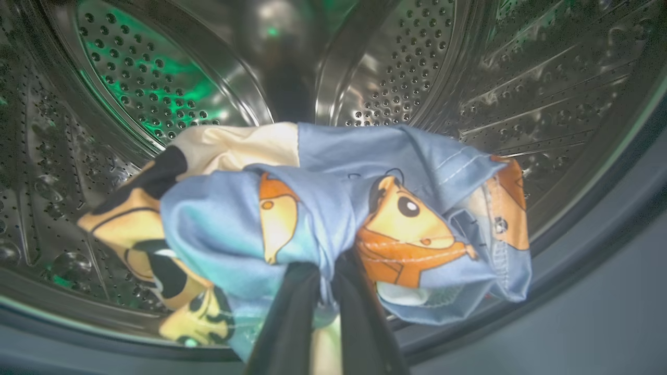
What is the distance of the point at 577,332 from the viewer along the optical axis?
3.87 inches

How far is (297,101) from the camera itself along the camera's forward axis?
0.944 feet

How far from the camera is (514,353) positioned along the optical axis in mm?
112

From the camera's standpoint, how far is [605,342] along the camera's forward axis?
0.09 meters

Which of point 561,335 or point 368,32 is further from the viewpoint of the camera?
point 368,32

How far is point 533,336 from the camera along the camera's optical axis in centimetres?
11.0

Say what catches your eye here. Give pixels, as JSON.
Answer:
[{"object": "clothes", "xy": [334, 208]}]

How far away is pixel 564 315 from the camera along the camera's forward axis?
0.10m

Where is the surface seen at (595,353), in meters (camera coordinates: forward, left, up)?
(0.090, -0.103, -0.068)

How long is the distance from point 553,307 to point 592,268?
2.3 cm

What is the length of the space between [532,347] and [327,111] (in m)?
0.27

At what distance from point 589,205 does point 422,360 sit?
11.4 centimetres

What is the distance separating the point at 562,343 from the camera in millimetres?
101

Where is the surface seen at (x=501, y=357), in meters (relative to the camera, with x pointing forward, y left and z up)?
(0.115, -0.080, -0.084)

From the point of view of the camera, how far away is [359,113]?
12.54 inches

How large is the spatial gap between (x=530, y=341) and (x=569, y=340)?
0.050ft
